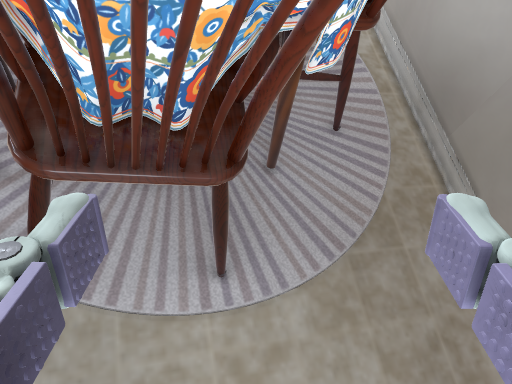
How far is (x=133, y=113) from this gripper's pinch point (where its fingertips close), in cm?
55.1

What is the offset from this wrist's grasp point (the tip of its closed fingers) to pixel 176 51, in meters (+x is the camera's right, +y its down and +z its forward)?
(-0.097, -0.175, 0.362)

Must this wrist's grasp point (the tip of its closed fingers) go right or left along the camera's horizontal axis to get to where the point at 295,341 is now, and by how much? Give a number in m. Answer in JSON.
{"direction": "right", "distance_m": 0.105}

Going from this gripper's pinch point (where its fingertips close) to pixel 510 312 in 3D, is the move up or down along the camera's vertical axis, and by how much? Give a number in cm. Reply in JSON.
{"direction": "down", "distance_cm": 1.7}

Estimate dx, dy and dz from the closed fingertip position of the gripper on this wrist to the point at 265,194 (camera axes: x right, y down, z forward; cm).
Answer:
(2.7, -0.2, 123.5)

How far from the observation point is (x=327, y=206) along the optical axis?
1.41 m

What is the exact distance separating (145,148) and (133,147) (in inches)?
3.28

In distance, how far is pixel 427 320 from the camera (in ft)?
4.26

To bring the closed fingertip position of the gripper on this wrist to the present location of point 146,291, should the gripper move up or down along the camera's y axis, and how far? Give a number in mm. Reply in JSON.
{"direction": "down", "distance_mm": 253}

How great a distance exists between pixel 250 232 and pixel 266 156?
0.30 metres

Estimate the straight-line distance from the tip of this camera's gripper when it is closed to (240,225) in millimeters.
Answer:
1161

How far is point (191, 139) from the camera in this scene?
0.73 m

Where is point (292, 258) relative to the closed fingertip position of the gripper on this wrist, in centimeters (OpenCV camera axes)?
(10.7, 19.1, 114.4)

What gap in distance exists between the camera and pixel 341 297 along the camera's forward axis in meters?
1.26

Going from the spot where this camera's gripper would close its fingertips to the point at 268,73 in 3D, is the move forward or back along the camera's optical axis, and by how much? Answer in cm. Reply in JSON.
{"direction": "forward", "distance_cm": 47.2}

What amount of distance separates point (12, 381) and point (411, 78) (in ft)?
6.21

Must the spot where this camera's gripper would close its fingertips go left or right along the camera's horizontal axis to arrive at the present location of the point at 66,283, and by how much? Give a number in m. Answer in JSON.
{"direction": "left", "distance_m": 0.055}

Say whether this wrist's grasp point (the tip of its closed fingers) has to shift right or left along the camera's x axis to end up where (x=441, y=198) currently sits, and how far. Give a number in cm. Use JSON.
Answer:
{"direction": "right", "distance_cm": 5.3}

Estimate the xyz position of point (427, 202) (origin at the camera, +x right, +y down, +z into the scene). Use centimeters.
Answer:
(62.0, 3.8, 153.9)

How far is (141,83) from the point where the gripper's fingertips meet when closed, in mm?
478
